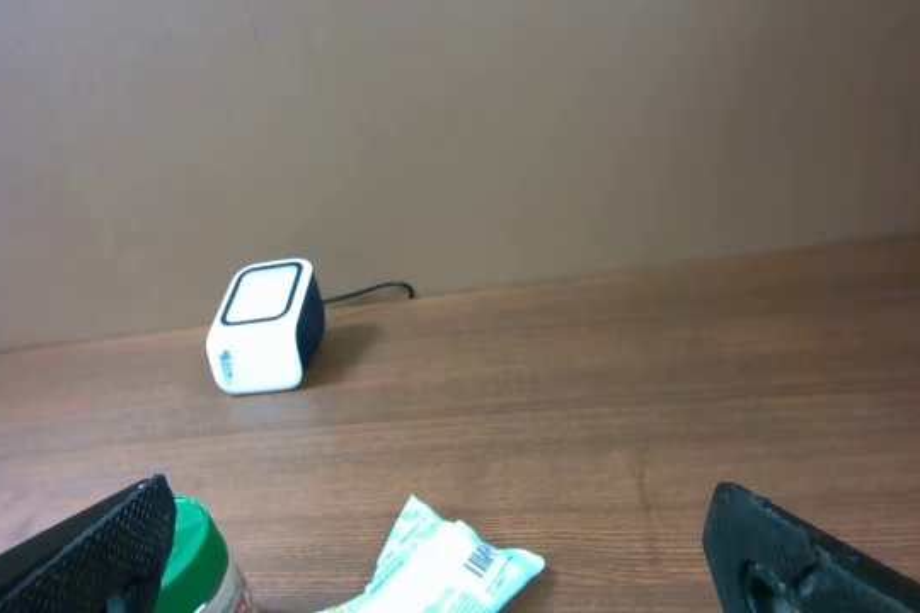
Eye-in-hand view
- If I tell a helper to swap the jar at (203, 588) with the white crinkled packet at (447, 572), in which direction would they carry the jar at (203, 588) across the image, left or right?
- right
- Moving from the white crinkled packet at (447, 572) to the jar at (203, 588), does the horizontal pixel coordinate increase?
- no
